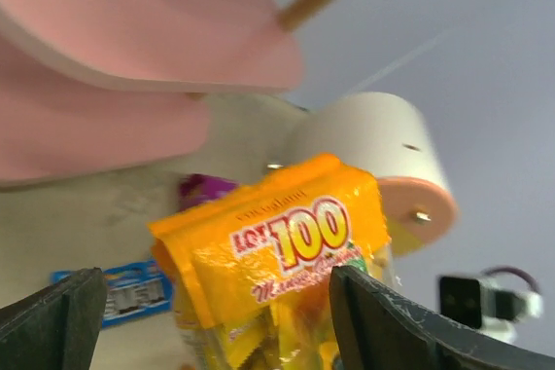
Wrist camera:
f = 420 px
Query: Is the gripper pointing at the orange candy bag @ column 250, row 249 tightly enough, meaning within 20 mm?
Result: no
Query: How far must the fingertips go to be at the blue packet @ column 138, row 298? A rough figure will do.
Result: It's 29 cm.
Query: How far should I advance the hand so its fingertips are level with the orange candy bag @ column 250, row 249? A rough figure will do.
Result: Around 4 cm to go.
